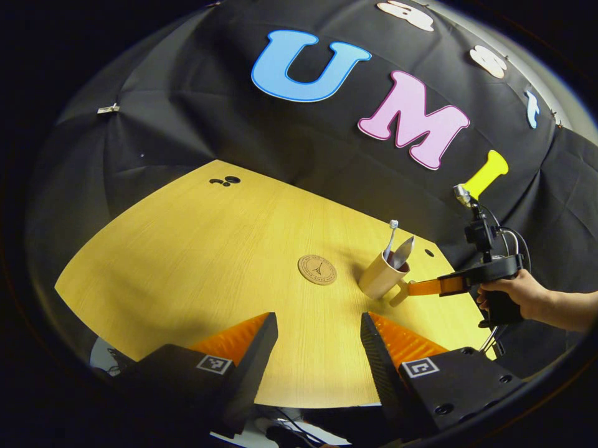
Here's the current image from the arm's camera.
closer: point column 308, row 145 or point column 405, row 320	point column 405, row 320
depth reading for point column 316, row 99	50 cm
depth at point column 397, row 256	38 cm
